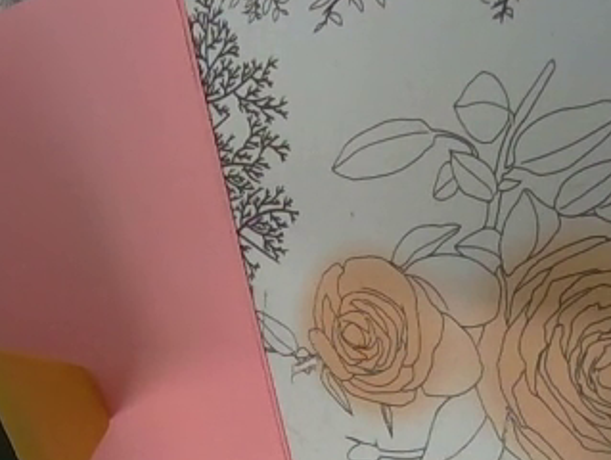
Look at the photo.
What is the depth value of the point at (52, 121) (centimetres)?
18.4 centimetres
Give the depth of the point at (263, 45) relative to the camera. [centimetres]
13.7 centimetres
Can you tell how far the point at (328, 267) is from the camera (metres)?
0.133 metres
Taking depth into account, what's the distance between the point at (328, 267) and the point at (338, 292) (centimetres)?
0.5 centimetres
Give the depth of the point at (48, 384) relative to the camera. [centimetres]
15.9 centimetres
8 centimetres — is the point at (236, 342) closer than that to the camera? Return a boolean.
false
